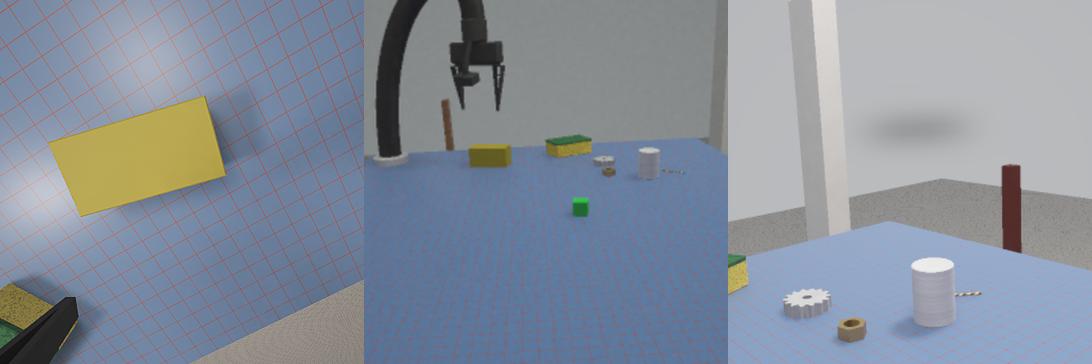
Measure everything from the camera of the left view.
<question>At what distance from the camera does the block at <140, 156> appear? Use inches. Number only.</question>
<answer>5.9</answer>
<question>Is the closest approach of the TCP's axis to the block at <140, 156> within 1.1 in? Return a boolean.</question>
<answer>false</answer>
